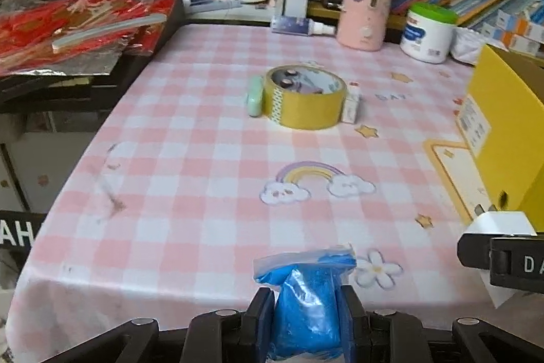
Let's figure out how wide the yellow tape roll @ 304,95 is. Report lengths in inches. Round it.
3
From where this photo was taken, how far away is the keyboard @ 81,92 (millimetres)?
433
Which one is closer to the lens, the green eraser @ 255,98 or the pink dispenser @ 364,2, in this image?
green eraser
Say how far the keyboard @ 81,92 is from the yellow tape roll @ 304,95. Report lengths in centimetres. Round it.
31
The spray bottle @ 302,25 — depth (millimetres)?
647
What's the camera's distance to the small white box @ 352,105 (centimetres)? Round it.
42
